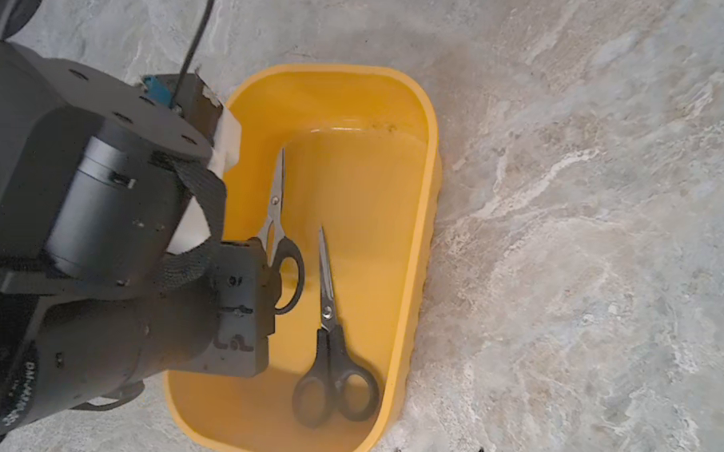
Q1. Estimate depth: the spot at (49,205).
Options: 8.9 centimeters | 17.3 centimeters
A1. 17.3 centimeters

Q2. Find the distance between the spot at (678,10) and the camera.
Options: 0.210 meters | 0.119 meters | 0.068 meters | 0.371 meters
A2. 0.371 meters

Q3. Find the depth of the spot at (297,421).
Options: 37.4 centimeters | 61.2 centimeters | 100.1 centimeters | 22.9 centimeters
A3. 37.4 centimeters

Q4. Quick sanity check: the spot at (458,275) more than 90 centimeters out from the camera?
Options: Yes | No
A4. No

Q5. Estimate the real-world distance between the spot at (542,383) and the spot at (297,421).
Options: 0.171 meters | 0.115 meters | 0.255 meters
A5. 0.171 meters

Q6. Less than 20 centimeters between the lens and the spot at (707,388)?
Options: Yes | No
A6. No

